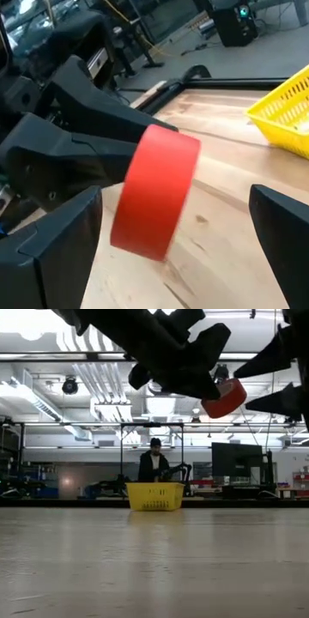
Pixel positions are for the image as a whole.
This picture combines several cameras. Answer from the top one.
the roll at (157, 189) sideways distance from gripper (cm; count right as positive)	-1.0
gripper-frame up/down to the roll at (157, 189) (cm; positive means down)	-1.0
